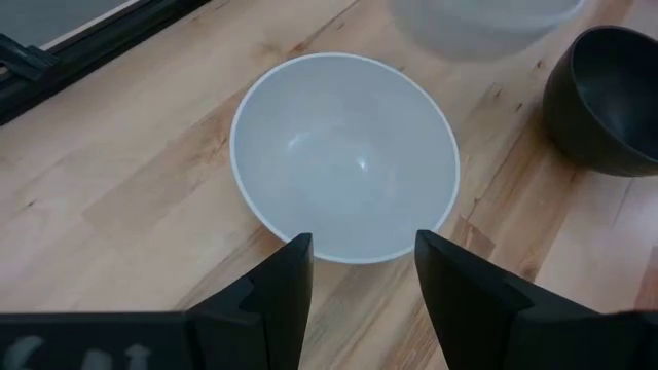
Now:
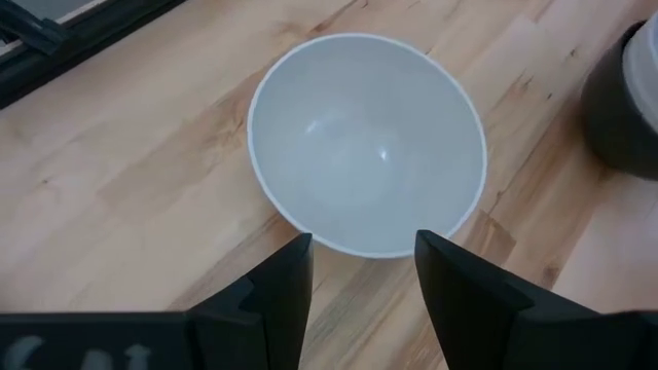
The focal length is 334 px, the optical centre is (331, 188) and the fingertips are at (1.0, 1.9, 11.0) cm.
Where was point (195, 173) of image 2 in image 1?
[181, 190]
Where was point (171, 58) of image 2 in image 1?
[155, 80]
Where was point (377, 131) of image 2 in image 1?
[355, 142]
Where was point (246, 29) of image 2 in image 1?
[228, 51]
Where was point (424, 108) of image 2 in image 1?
[398, 120]
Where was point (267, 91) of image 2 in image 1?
[249, 110]
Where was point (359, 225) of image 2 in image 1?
[343, 233]
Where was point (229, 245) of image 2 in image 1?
[215, 259]
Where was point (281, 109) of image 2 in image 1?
[262, 125]
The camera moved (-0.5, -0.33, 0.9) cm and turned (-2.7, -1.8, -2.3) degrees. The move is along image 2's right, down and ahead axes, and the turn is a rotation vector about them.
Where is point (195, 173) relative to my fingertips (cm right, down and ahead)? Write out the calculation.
Match in image 1: (181, 190)
Lens distortion: small
Without the rotation = (181, 190) rotated by (2.7, 1.8, 2.3) degrees = (194, 169)
Shift in y = 169 - 173 = -4 px, too small to triangulate
Estimated depth ≈ 25.0 cm
Right of the camera = (x - centre x) * depth / focal length = (195 - 331) * 25.0 / 334 = -10.2 cm
Down from the camera = (y - centre y) * depth / focal length = (173 - 188) * 25.0 / 334 = -1.1 cm
From the fingertips = (right, down, depth) - fingertips = (-10.2, -1.1, 25.0) - (1.0, 1.9, 11.0) = (-11.2, -3.0, 14.0) cm
Between the fingers? no
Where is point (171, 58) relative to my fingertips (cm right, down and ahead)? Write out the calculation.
Match in image 1: (155, 80)
Lens distortion: small
Without the rotation = (155, 80) rotated by (2.7, 1.8, 2.3) degrees = (170, 57)
Shift in x = 170 - 171 = -1 px, too small to triangulate
Estimated depth ≈ 27.7 cm
Right of the camera ≈ -13.5 cm
Down from the camera ≈ -10.9 cm
From the fingertips = (right, down, depth) - fingertips = (-13.5, -10.9, 27.7) - (1.0, 1.9, 11.0) = (-14.5, -12.8, 16.7) cm
Between the fingers? no
